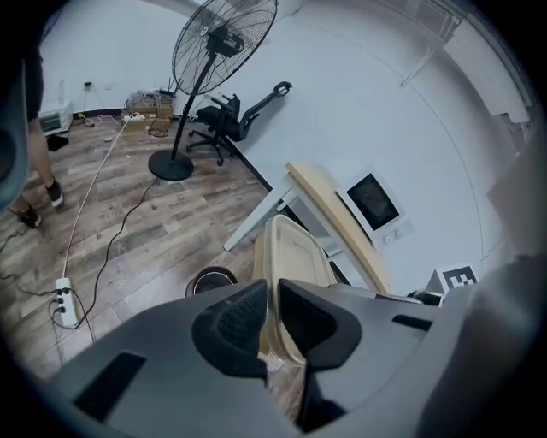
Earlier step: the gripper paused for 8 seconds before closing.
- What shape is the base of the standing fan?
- The base of the standing fan is round.
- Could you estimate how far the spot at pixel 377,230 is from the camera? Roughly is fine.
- 0.63 metres
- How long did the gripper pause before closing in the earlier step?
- The gripper paused for 8 seconds before closing.
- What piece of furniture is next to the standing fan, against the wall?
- A black office chair is next to the standing fan.
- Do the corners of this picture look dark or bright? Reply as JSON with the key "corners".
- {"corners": "dark"}
